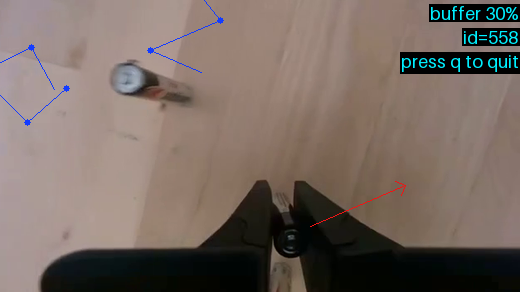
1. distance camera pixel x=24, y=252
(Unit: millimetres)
136
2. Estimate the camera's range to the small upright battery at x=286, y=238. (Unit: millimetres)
78
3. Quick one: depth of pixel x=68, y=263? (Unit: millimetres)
34
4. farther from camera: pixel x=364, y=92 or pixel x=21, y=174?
pixel x=21, y=174
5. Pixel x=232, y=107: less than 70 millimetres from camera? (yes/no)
No.
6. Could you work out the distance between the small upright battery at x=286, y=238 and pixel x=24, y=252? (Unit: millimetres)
143
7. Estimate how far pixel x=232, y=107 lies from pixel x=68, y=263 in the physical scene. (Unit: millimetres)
93
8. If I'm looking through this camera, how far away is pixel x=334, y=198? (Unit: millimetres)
117
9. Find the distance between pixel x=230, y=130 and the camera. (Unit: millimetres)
121
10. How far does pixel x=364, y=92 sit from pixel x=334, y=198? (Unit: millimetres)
47
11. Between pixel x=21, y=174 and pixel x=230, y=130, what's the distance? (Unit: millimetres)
110
